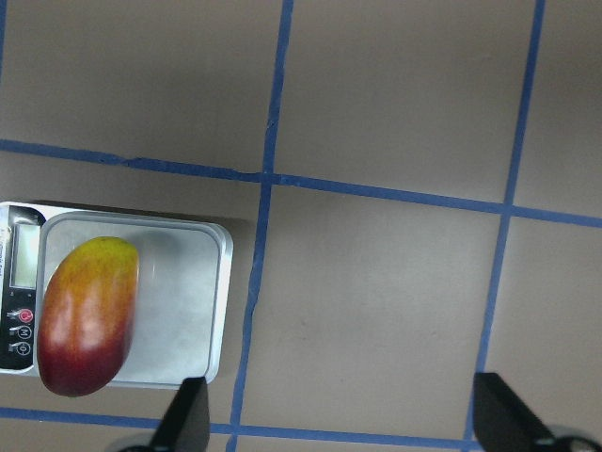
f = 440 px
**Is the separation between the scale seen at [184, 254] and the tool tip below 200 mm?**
No

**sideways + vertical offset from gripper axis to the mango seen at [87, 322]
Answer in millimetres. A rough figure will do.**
Left 160 mm and down 22 mm

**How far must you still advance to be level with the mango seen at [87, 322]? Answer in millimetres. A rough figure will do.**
Approx. 132 mm

